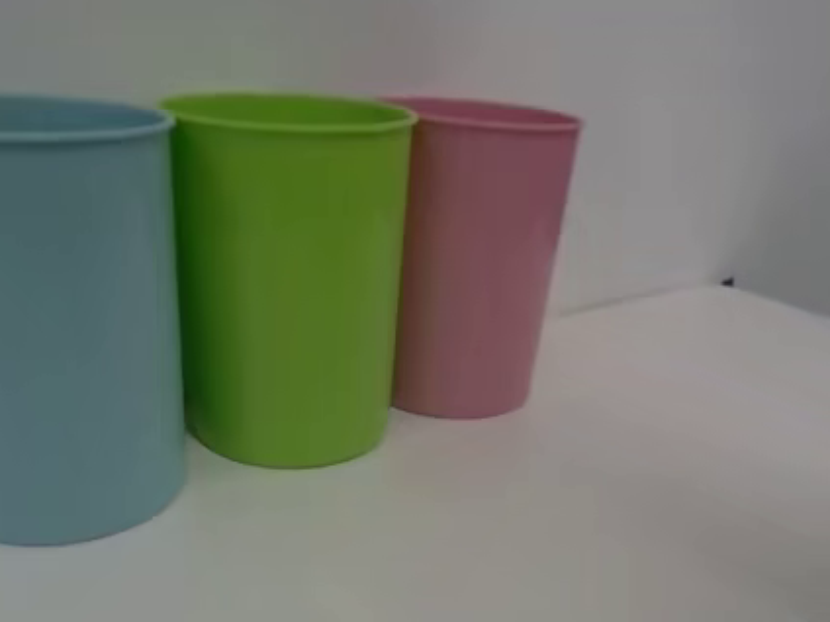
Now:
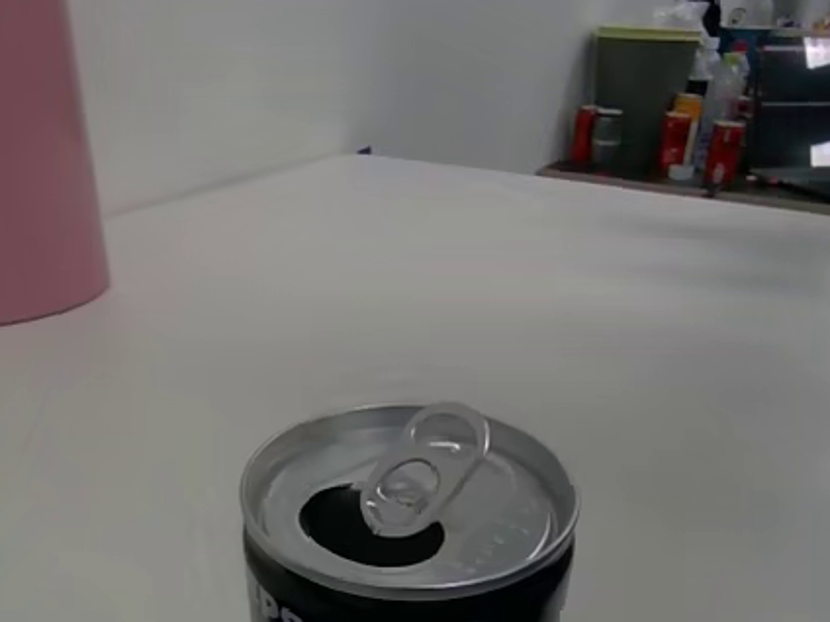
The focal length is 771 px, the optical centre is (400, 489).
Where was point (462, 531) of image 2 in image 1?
out of view
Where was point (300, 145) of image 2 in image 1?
[678, 276]
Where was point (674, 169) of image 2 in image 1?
out of view
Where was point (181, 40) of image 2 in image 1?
[613, 195]
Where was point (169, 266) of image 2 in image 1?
[573, 385]
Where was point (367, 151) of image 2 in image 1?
[730, 283]
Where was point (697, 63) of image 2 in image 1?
out of view
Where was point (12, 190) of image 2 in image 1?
[502, 331]
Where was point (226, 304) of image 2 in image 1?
[620, 432]
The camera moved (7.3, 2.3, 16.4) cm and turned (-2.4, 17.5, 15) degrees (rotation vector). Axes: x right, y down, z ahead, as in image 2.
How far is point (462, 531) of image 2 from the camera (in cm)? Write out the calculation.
Same point in image 1: out of view, so can't triangulate
Depth by eye ≈ 11.5 cm
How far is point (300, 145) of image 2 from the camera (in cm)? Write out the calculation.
Same point in image 1: (678, 276)
Lens distortion: small
With the camera's turn undone = (678, 276) rotated by (2.4, -17.5, -15) degrees = (371, 220)
Parallax in y = 220 - 145 = 75 px
Pixels from centre = 220 - 489 = -269 px
Depth = (focal length · move down - pixels from centre · move ahead) / parallax = (771 · 2.3 - (-269) · 16.4) / 75 = (1773.3 - (-4411.6)) / 75 = 6184.9 / 75 = 82.5 cm
